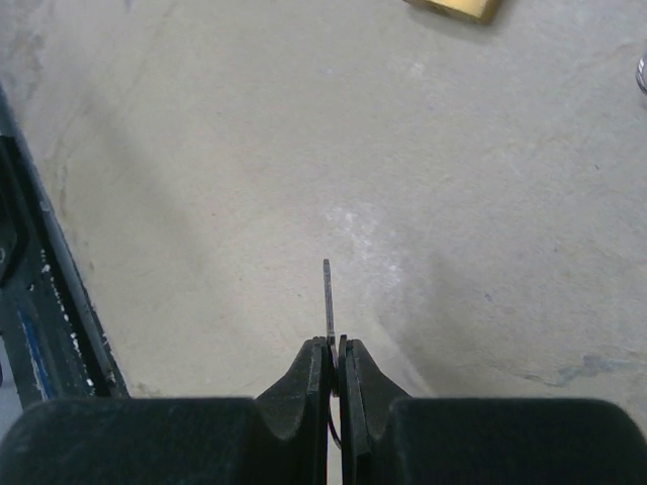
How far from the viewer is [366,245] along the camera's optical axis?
179 mm

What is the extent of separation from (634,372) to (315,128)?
14.8cm

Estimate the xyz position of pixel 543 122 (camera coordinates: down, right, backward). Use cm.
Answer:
(-3.8, 7.1, -13.8)

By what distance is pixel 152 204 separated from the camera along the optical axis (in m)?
0.277

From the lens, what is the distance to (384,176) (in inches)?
6.84

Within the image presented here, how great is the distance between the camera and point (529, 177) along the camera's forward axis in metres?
0.140

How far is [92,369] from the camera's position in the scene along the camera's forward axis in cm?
32.3

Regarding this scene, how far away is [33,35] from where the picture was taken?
0.401 m

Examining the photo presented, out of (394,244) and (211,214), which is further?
(211,214)

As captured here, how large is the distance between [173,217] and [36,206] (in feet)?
0.675

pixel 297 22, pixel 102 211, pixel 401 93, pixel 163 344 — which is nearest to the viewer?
pixel 401 93

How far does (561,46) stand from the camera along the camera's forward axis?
135mm

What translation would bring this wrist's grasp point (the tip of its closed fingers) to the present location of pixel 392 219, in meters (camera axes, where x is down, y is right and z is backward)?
(-0.047, 0.023, -0.026)

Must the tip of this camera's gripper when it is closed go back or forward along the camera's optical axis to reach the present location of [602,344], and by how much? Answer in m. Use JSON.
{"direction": "back", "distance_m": 0.019}

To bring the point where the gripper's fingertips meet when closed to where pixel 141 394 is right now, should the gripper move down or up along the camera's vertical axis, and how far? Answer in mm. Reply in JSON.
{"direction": "down", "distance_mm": 60}

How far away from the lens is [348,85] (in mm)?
186

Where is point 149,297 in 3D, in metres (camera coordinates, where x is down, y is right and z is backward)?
(0.035, -0.109, -0.278)

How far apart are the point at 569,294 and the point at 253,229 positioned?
0.470ft

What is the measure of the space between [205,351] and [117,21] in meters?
0.235

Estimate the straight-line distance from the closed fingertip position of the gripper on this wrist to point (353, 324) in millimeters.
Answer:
37

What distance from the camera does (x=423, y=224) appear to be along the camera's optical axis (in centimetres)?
16.3

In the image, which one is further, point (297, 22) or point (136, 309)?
point (136, 309)

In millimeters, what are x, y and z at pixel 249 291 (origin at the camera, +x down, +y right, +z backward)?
(25, -37, -221)

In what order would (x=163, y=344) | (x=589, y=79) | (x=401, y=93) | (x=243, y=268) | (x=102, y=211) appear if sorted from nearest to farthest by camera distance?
(x=589, y=79)
(x=401, y=93)
(x=243, y=268)
(x=163, y=344)
(x=102, y=211)

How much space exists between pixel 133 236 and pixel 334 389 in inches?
9.35

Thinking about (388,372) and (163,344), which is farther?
(163,344)

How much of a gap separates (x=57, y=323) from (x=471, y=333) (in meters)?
0.335
